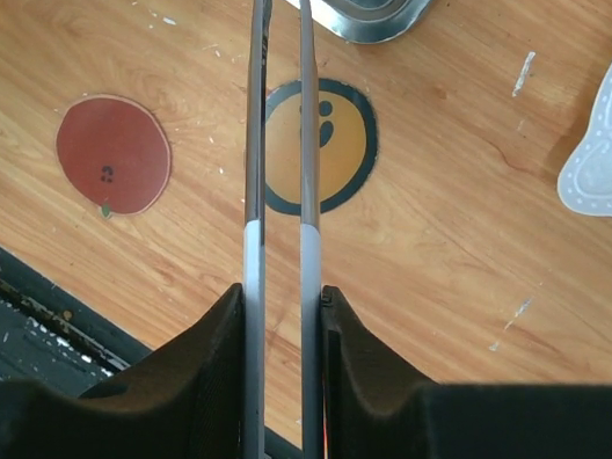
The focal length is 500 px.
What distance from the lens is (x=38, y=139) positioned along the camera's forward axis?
1.166ft

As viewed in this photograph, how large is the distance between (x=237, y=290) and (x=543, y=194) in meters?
0.233

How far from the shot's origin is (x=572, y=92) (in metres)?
0.285

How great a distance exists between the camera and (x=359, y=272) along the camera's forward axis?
33.1 cm

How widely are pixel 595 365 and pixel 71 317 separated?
1.236ft

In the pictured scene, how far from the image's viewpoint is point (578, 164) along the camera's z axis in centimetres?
27.3

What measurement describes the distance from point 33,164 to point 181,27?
150 millimetres

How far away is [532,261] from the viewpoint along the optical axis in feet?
1.011

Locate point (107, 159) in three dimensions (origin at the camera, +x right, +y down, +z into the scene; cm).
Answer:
(-13.9, -4.9, 34.8)

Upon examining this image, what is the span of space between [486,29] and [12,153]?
1.091ft

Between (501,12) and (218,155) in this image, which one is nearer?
(501,12)

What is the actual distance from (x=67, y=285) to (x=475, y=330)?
296 millimetres

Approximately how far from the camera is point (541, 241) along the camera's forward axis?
30.5 cm

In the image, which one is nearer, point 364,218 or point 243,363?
point 243,363

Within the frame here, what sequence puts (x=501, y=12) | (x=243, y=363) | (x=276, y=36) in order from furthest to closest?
(x=276, y=36) > (x=501, y=12) > (x=243, y=363)

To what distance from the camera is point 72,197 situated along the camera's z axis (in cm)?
36.0

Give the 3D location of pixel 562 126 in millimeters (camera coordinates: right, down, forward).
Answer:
(150, -60, 289)

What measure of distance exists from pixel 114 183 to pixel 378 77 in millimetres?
194

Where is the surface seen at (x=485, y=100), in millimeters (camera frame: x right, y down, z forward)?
(106, -76, 295)

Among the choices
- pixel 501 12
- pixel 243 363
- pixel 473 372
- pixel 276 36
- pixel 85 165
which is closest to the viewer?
pixel 243 363

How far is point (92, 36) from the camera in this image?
1.091 feet

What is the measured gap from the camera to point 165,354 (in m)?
0.092

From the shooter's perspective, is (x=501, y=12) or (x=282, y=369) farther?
(x=282, y=369)
